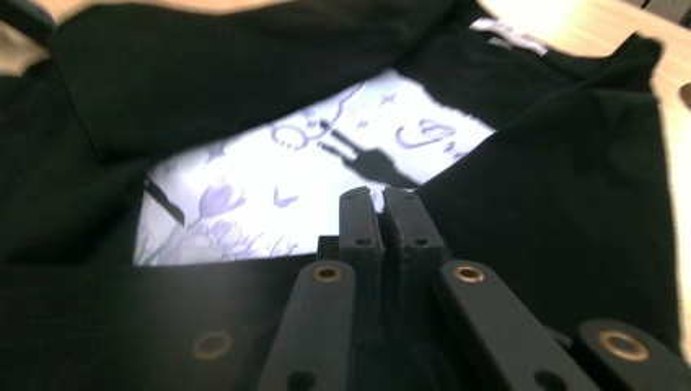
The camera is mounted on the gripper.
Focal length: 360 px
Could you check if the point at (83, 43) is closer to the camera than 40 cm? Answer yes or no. Yes.
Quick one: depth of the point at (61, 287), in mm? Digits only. 115
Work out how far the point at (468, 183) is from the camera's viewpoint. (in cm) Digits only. 16.4
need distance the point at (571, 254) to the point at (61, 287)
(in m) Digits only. 0.193
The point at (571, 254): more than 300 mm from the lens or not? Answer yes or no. No.
